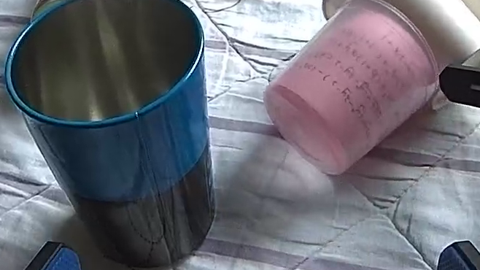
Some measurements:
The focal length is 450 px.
- Seen by the camera, which item is not farther left, the blue-and-black can at (x=105, y=74) or the pink cup at (x=365, y=71)? Return JSON.
- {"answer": "the pink cup"}
- Relative to the pink cup at (x=365, y=71), is steering to the right a move toward or away from it? Return JSON.
- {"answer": "toward"}
